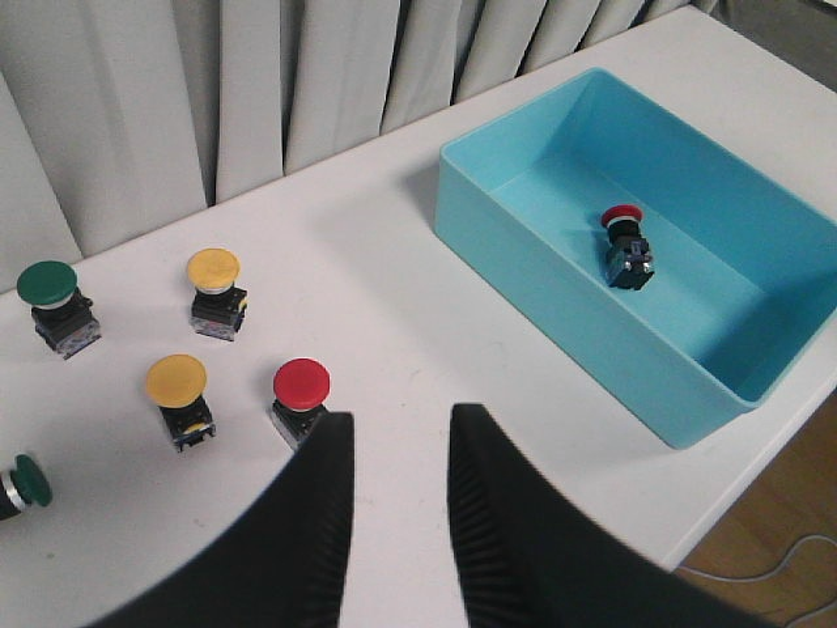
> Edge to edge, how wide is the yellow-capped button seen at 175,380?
37 mm
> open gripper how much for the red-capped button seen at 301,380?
37 mm
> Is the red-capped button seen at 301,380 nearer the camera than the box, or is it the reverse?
The red-capped button
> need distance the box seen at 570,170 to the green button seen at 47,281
522 mm
